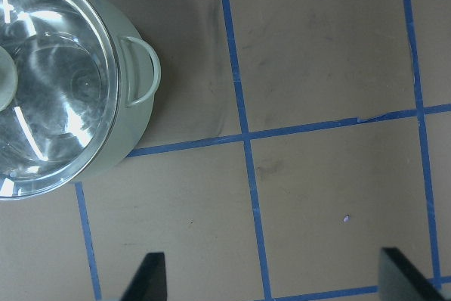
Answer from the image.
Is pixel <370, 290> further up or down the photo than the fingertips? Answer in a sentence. In the photo, pixel <370, 290> appears further down.
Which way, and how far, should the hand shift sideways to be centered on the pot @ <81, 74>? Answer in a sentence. That's 21.3 centimeters left.
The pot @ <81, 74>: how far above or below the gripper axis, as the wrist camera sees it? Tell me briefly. Should be 9.9 centimeters up.
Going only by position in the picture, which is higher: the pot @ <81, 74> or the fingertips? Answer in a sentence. In the picture, the pot @ <81, 74> appears higher than the fingertips.
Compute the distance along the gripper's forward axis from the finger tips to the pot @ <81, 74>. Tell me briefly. 28.0 centimeters in the pointing direction.
